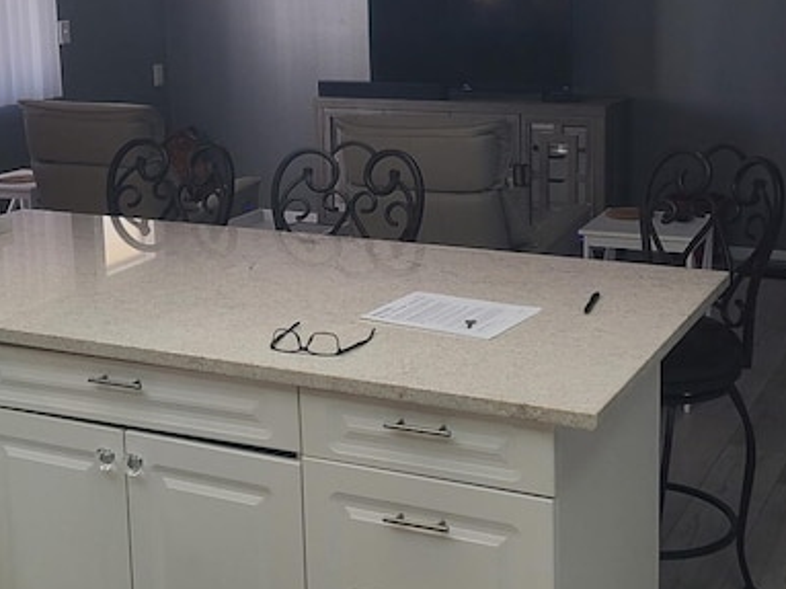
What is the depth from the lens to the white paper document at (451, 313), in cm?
247.5
